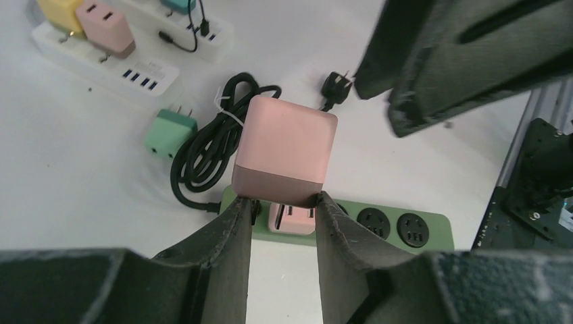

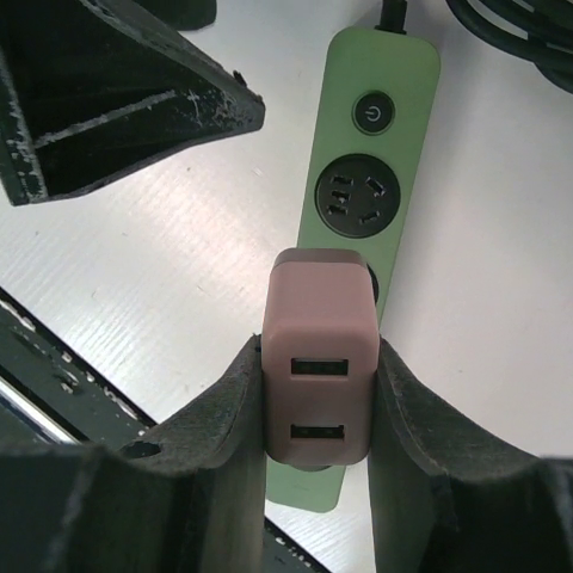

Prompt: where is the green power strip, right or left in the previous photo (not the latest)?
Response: right

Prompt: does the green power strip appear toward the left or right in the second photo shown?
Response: right

